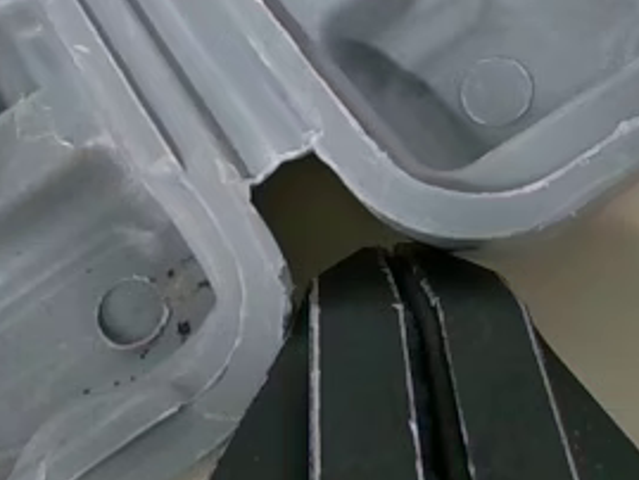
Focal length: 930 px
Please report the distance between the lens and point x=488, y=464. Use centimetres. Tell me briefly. About 6.3 centimetres from the camera.
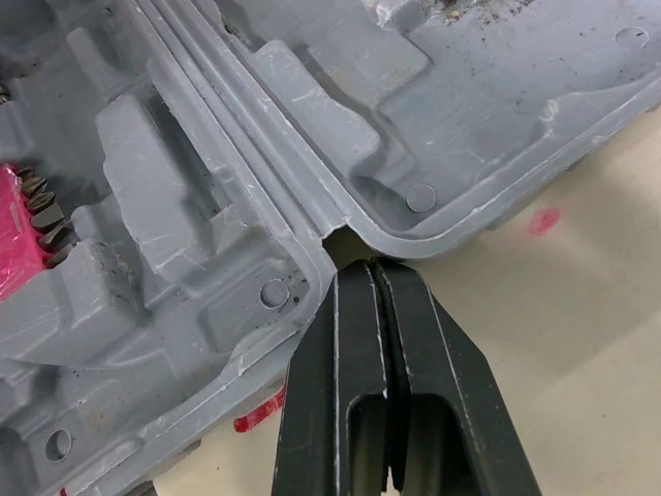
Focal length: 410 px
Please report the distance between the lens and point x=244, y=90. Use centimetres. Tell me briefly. About 10.7 centimetres from the camera.
